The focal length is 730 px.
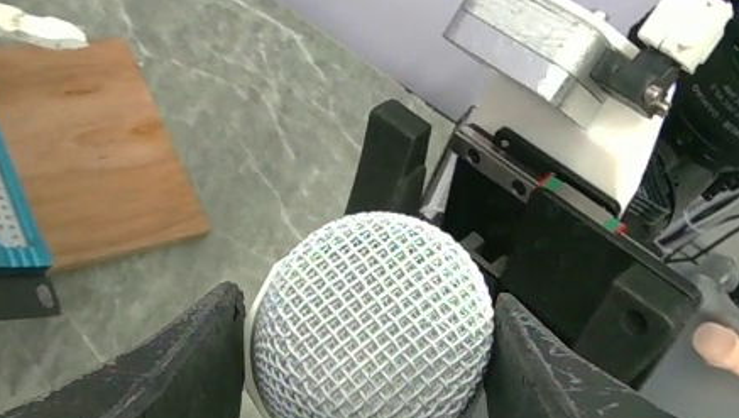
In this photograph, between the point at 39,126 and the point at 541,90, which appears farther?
the point at 39,126

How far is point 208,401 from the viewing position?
0.347 ft

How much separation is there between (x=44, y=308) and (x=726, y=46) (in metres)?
0.29

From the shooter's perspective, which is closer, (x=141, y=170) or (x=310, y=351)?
(x=310, y=351)

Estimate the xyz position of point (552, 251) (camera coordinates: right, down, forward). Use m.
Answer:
(0.059, 0.014, 0.234)

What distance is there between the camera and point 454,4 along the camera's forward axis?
82.8 cm

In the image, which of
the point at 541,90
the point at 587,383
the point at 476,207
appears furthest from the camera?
the point at 476,207

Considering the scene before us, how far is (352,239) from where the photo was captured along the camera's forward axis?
0.430ft

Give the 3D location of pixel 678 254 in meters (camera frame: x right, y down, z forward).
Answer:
(0.399, 0.059, 0.920)

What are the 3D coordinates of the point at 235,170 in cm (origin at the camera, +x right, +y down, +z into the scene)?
(-12.9, -3.8, 72.0)

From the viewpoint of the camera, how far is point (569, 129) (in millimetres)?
229

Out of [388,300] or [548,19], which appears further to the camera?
[548,19]

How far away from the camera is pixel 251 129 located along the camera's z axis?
754 mm

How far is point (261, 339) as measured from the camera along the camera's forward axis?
12.9 centimetres

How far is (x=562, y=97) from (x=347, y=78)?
67.4cm

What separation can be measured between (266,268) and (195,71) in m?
0.23

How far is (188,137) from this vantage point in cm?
71.4

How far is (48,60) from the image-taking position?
2.215ft

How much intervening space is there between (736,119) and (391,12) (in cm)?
66.1

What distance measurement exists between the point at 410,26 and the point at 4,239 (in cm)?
63.5

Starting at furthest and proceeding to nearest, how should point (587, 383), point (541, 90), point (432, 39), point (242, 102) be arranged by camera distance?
point (432, 39) > point (242, 102) > point (541, 90) > point (587, 383)

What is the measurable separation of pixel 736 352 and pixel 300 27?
2.148 feet

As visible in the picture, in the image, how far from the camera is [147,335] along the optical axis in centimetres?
59.8
